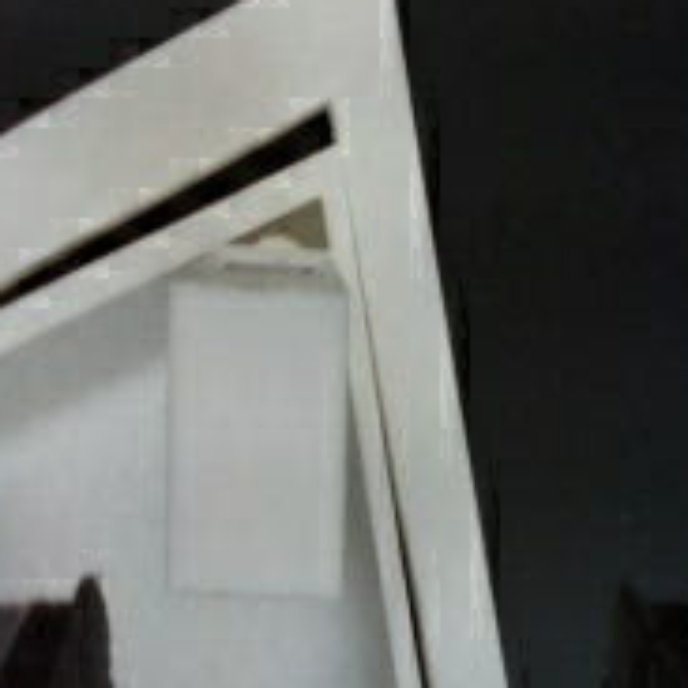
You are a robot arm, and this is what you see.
[request] How far is the surface at 261,577 from me, looking through this camera?
[reply] 4.0 inches
[request] How far is the surface at 144,565 from me, looking through this camera?
[reply] 7.6 inches
[request] How far is the surface at 257,407 from me, looking through this camera?
[reply] 4.0 inches
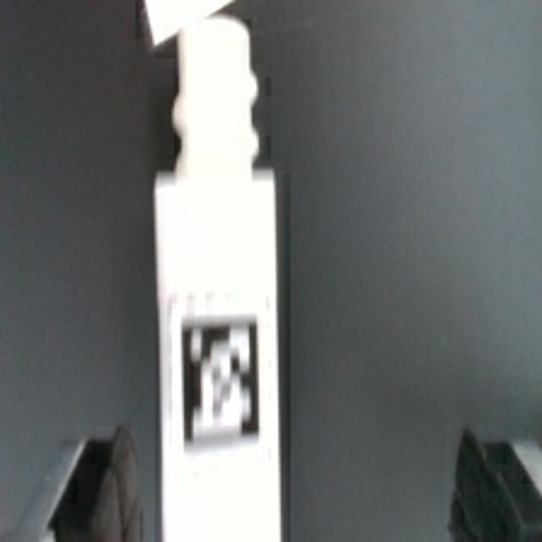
[request] How far is the surface at 156,76 from me, looking through this camera?
[reply] 4.9 inches
[request] How far is the surface at 410,291 from me, looking through this camera?
[reply] 5.3 inches
[request] How far is the surface at 18,209 from me, looking through this camera?
[reply] 4.8 inches
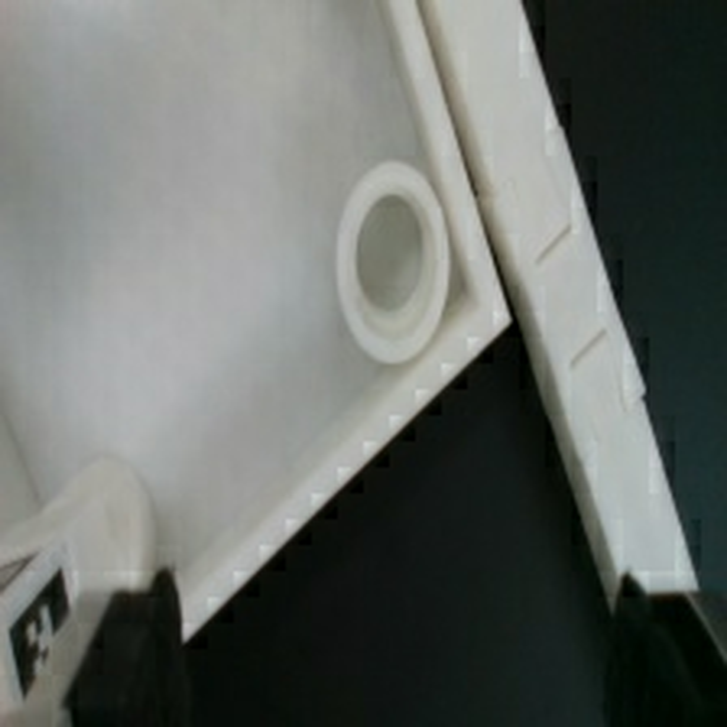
[request] How far is the surface at 73,468 from me, looking through this camera?
[reply] 7.2 inches
[request] How far is the surface at 361,98 from me, looking through this camera?
[reply] 6.6 inches
[request] How far is the surface at 261,514 from me, looking through this camera?
[reply] 6.7 inches
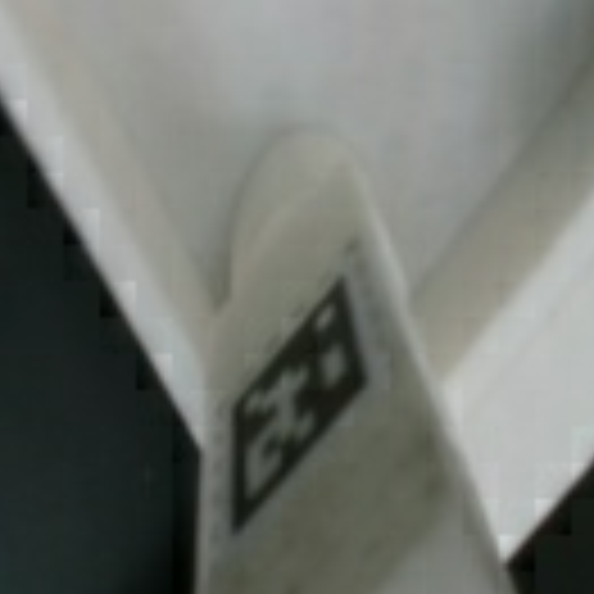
[request] How far is the surface at 297,437 from me, looking through this camera?
[reply] 3.5 inches
[request] How far is the surface at 242,464 from me, looking through this camera?
[reply] 3.8 inches
[request] How far is the surface at 419,505 from me, looking through this camera?
[reply] 2.6 inches
